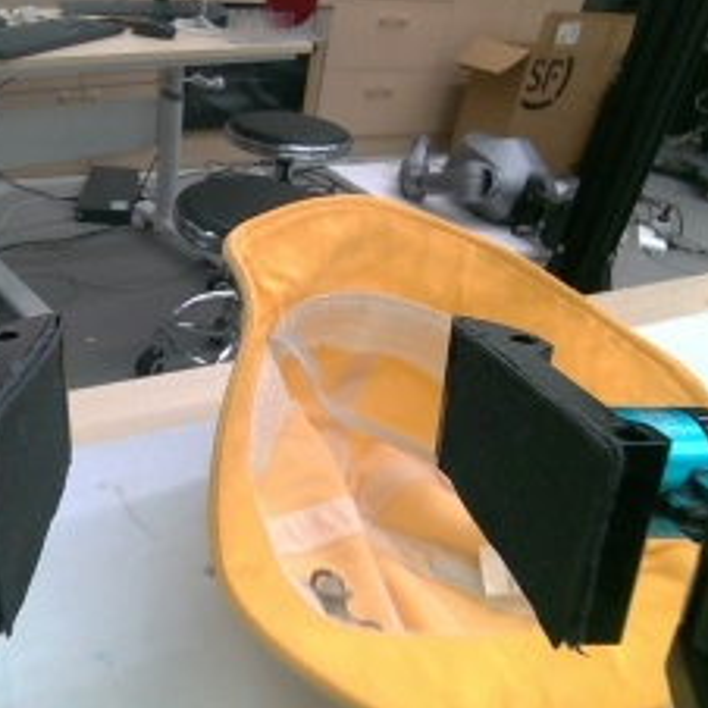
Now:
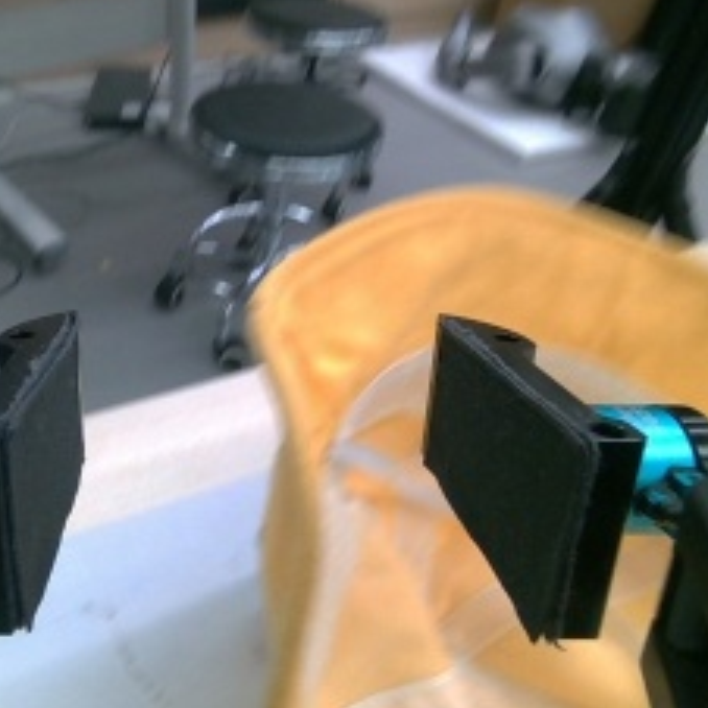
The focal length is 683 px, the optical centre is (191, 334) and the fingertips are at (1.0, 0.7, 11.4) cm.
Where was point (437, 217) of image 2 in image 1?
[342, 208]
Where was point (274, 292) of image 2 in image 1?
[237, 243]
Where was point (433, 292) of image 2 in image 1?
[337, 255]
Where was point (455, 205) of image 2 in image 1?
[357, 203]
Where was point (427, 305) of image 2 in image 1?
[334, 262]
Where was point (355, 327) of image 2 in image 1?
[286, 266]
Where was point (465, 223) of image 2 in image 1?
[358, 214]
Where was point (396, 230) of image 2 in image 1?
[314, 213]
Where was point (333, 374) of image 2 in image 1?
[272, 288]
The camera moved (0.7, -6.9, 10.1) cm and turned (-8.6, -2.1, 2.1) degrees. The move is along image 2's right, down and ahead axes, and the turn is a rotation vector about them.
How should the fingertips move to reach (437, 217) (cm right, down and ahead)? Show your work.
In image 1: (342, 208)
Lens distortion: small
With the camera's turn undone = (342, 208) rotated by (8.6, 2.1, -2.1) degrees = (368, 90)
Parallax in y = 90 - 217 = -127 px
Pixels from centre = 90 - 334 = -244 px
Depth = (focal length * move down - pixels from centre * move ahead) / parallax = (683 * (-6.9) - (-244) * 10.1) / (-127) = (-4712.7 - (-2464.4)) / (-127) = -2248.3 / (-127) = 17.7 cm
Right of the camera = (x - centre x) * depth / focal length = (437 - 191) * 17.7 / 683 = 6.4 cm
Down from the camera = (y - centre y) * depth / focal length = (217 - 334) * 17.7 / 683 = -3.0 cm
From the fingertips = (right, down, depth) - fingertips = (6.4, -3.0, 17.7) - (1.0, 0.7, 11.4) = (5.4, -3.7, 6.3) cm
Between the fingers? no
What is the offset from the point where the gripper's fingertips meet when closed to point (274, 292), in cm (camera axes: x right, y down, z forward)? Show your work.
In image 1: (237, 243)
Lens distortion: small
With the camera's turn undone = (237, 243) rotated by (8.6, 2.1, -2.1) degrees = (259, 133)
Parallax in y = 133 - 292 = -159 px
Pixels from centre = 133 - 334 = -201 px
Depth = (focal length * move down - pixels from centre * move ahead) / parallax = (683 * (-6.9) - (-201) * 10.1) / (-159) = (-4712.7 - (-2030.1)) / (-159) = -2682.6 / (-159) = 16.9 cm
Right of the camera = (x - centre x) * depth / focal length = (274 - 191) * 16.9 / 683 = 2.1 cm
Down from the camera = (y - centre y) * depth / focal length = (292 - 334) * 16.9 / 683 = -1.0 cm
From the fingertips = (right, down, depth) - fingertips = (2.1, -1.0, 16.9) - (1.0, 0.7, 11.4) = (1.1, -1.7, 5.5) cm
Between the fingers? no
